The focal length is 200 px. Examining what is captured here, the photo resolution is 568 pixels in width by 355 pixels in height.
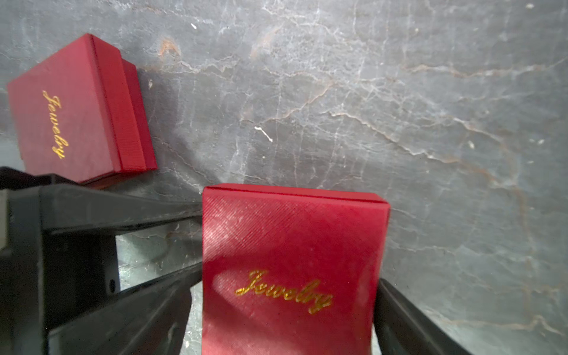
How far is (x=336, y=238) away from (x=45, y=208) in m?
0.124

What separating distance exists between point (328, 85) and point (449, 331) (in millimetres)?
148

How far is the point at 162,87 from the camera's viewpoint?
0.152 m

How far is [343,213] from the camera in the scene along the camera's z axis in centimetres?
8.2

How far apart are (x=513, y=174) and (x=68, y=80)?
0.262m

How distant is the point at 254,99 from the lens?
0.134m

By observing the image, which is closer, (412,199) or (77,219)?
(77,219)

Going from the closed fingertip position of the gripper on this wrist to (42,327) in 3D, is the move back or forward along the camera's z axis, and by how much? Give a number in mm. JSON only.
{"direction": "back", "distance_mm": 19}

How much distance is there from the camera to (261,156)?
134mm

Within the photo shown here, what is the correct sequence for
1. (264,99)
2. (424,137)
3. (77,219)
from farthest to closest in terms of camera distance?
(264,99)
(424,137)
(77,219)

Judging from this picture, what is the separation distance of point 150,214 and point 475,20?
194mm

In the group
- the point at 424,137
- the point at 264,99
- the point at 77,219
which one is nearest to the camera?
the point at 77,219

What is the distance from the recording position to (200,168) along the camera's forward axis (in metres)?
0.146

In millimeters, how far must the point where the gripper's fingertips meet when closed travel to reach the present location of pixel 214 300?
32

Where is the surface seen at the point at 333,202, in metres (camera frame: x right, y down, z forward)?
(0.023, 0.010, 0.083)

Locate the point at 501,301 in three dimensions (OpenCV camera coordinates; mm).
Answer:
(116, 61, 103)

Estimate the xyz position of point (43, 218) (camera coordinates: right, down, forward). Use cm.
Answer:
(-9.9, 1.6, 8.3)

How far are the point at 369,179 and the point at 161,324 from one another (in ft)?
0.385

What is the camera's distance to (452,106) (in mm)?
106

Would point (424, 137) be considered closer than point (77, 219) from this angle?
No

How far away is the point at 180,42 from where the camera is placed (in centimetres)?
14.7

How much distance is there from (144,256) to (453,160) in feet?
0.731

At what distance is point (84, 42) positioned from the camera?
123 millimetres

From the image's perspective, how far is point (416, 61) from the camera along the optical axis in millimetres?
109

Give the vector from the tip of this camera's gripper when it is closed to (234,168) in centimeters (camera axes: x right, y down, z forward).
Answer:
(-3.1, -5.6, 4.4)

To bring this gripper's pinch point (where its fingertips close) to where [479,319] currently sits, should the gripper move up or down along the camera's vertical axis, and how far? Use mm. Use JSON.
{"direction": "down", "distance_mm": 21}

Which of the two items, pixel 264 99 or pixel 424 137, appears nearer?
pixel 424 137
